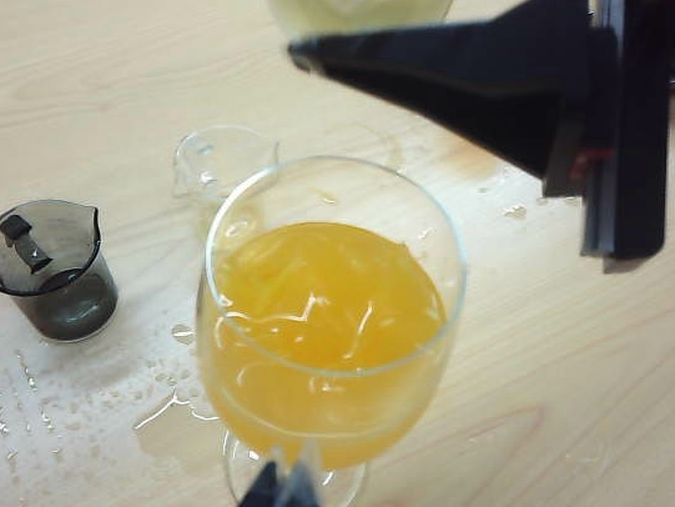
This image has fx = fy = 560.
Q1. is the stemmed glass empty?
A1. no, it has liquid in it

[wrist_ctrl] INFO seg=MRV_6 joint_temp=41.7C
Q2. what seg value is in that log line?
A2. MRV_6

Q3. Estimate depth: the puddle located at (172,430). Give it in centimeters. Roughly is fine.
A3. 31 centimeters or so.

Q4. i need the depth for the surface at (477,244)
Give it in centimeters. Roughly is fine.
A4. I'd estimate 40 centimeters.

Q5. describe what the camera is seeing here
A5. A stemmed glass of orange drink stands on a wet light-wood table near small clear and dark pouring cups, with black gripper parts in view.

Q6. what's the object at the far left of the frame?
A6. a small dark translucent cup with a spout

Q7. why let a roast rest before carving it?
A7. Resting lets the juices settle so less runs out when you cut it.

